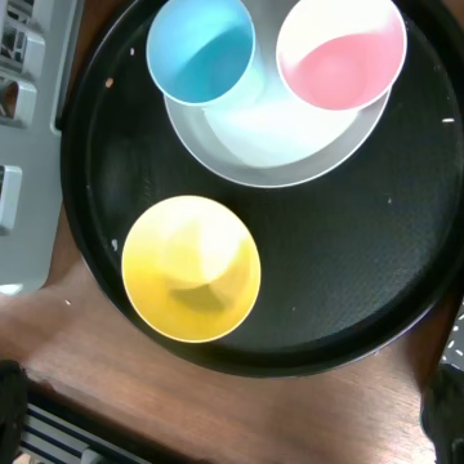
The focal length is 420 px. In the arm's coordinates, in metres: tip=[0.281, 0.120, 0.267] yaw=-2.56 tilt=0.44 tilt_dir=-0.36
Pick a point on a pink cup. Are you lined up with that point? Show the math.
Pink cup: at (343, 36)
Where the gripper would land: (311, 248)
Offset right in the picture ~ 0.023 m
Offset up in the picture ~ 0.167 m
Picture right, in the arm's axes = (cos(yaw), sin(yaw)) = (cos(-2.56), sin(-2.56)) = (-0.836, -0.549)
Picture up, in the arm's axes = (-sin(yaw), cos(yaw)) = (0.549, -0.836)
Move = offset right * picture right + offset up * picture up = 0.023 * (-0.836, -0.549) + 0.167 * (0.549, -0.836) = (0.072, -0.152) m
Target = tip + move = (0.281, 0.120) + (0.072, -0.152) = (0.353, -0.032) m
Length of the move = sqrt(0.072**2 + (-0.152)**2) = 0.168 m
Lined up (within 0.02 m)? 0.168 >= 0.02, so no
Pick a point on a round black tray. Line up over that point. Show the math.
Round black tray: at (365, 232)
Where the gripper would land: (311, 248)
Offset right in the picture ~ 0.043 m
Offset up in the picture ~ 0.015 m
Picture right, in the arm's axes = (cos(yaw), sin(yaw)) = (cos(-2.56), sin(-2.56)) = (-0.836, -0.549)
Picture up, in the arm's axes = (-sin(yaw), cos(yaw)) = (0.549, -0.836)
Move = offset right * picture right + offset up * picture up = 0.043 * (-0.836, -0.549) + 0.015 * (0.549, -0.836) = (-0.028, -0.036) m
Target = tip + move = (0.281, 0.120) + (-0.028, -0.036) = (0.253, 0.084) m
Length of the move = sqrt((-0.028)**2 + (-0.036)**2) = 0.046 m
Already lined up (within 0.02 m)? 0.046 >= 0.02, so no
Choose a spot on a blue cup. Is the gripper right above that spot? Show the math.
Blue cup: at (205, 65)
Where the gripper would land: (311, 248)
Offset right in the picture ~ -0.087 m
Offset up in the picture ~ 0.152 m
Picture right, in the arm's axes = (cos(yaw), sin(yaw)) = (cos(-2.56), sin(-2.56)) = (-0.836, -0.549)
Picture up, in the arm's axes = (-sin(yaw), cos(yaw)) = (0.549, -0.836)
Move = offset right * picture right + offset up * picture up = -0.087 * (-0.836, -0.549) + 0.152 * (0.549, -0.836) = (0.156, -0.079) m
Target = tip + move = (0.281, 0.120) + (0.156, -0.079) = (0.437, 0.041) m
Length of the move = sqrt(0.156**2 + (-0.079)**2) = 0.175 m
Lined up (within 0.02 m)? 0.175 >= 0.02, so no
